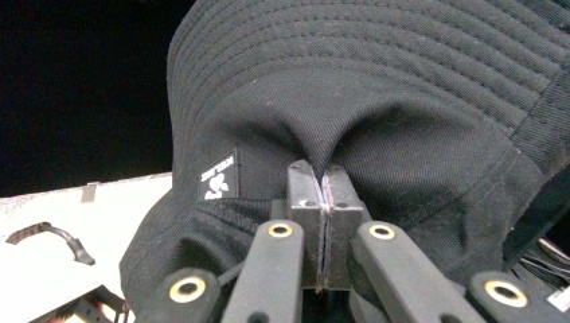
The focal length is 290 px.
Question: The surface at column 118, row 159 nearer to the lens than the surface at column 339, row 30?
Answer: No

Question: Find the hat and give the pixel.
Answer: column 377, row 101

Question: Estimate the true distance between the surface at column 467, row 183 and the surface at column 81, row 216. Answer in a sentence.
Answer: The real-world distance between the surface at column 467, row 183 and the surface at column 81, row 216 is approximately 54.8 centimeters.

